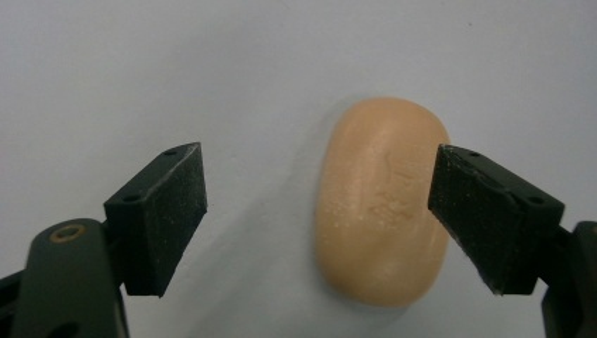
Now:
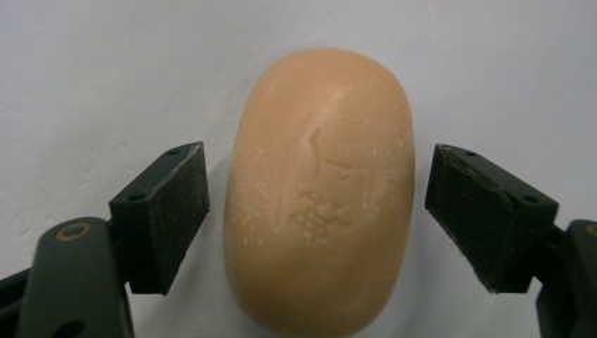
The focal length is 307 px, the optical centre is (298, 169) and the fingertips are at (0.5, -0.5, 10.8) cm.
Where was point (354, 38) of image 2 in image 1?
[405, 91]
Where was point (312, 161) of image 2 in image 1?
[385, 172]
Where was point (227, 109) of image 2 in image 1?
[312, 135]
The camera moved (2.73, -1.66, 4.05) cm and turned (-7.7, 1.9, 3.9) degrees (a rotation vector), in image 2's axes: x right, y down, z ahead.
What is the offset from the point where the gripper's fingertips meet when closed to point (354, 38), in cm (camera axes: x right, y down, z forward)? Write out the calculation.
Match in image 1: (405, 91)
Lens distortion: small
With the camera's turn undone = (405, 91) rotated by (7.7, -1.9, -3.9) degrees = (391, 39)
Shift in x = 391 − 354 = 37 px
Pixels from centre = 391 − 298 = 93 px
Depth = (focal length × move right − pixels from centre × move ahead) / shift = (307 × 2.73 − 93 × 4.05) / 37 = (838.11 − 376.65) / 37 = 461.46 / 37 = 12.5 cm
Right of the camera = (x − centre x) × depth / focal length = (354 − 298) × 12.5 / 307 = 2.3 cm
Down from the camera = (y − centre y) × depth / focal length = (38 − 169) × 12.5 / 307 = -5.3 cm
From the fingertips = (right, down, depth) − fingertips = (2.3, -5.3, 12.5) − (0.5, -0.5, 10.8) = (1.8, -4.8, 1.7) cm
Would closing now pinch that exact spot? no
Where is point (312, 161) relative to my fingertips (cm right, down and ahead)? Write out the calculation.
Match in image 1: (385, 172)
Lens distortion: small
With the camera's turn undone = (385, 172) rotated by (7.7, -1.9, -3.9) degrees = (373, 125)
Shift in x = 373 − 312 = 61 px
Pixels from centre = 373 − 298 = 75 px
Depth = (focal length × move right − pixels from centre × move ahead) / shift = (307 × 2.73 − 75 × 4.05) / 61 = (838.11 − 303.75) / 61 = 534.36 / 61 = 8.8 cm
Right of the camera = (x − centre x) × depth / focal length = (312 − 298) × 8.8 / 307 = 0.4 cm
Down from the camera = (y − centre y) × depth / focal length = (161 − 169) × 8.8 / 307 = -0.2 cm
From the fingertips = (right, down, depth) − fingertips = (0.4, -0.2, 8.8) − (0.5, -0.5, 10.8) = (-0.1, 0.3, -2.0) cm
Would closing now pinch that exact spot? yes
